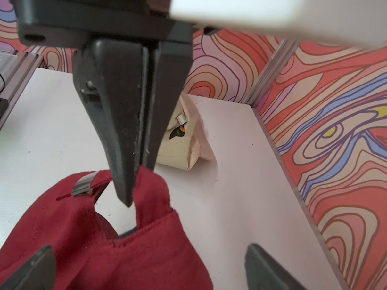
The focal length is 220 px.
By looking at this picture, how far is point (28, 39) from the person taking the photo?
0.250ft

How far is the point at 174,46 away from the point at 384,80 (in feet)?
1.839

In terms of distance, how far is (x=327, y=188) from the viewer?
58.7cm

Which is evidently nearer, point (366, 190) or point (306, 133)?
point (366, 190)

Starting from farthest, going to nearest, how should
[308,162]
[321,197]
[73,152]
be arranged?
[308,162] → [321,197] → [73,152]

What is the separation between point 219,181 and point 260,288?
0.446m

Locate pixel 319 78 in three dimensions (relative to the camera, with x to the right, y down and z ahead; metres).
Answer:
(0.321, -0.167, 0.635)

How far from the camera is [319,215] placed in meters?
0.595

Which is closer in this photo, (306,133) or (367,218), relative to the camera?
(367,218)

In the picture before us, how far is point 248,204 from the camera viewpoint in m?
0.529

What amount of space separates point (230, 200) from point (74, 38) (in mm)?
476

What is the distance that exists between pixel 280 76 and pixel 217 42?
0.238 meters

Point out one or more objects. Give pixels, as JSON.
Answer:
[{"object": "metal buckle", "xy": [83, 186]}]

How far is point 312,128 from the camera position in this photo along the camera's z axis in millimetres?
639

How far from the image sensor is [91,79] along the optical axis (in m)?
0.099

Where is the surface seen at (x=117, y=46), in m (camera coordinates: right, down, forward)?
(-0.035, -0.042, 0.091)

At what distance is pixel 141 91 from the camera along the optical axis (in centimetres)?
10.7

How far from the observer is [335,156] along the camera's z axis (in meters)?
0.577
